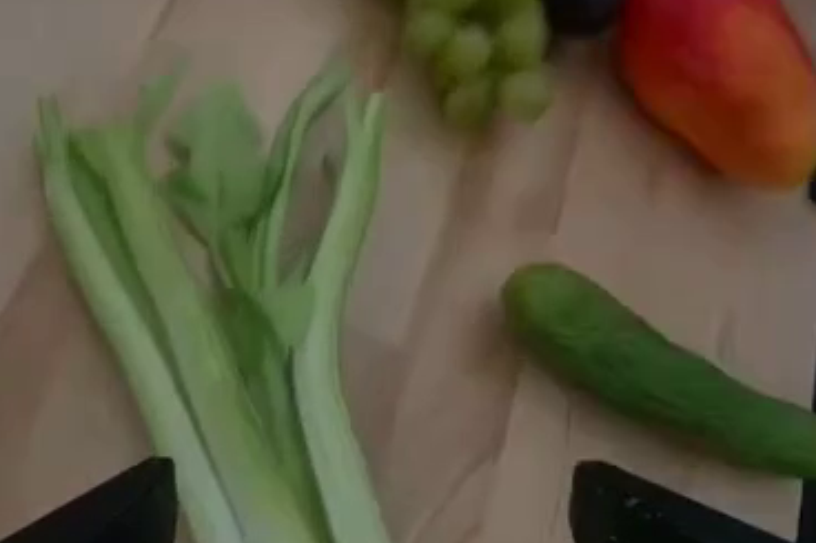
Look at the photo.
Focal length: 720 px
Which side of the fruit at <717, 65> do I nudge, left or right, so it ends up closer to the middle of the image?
right
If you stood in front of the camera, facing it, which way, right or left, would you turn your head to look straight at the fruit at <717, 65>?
left
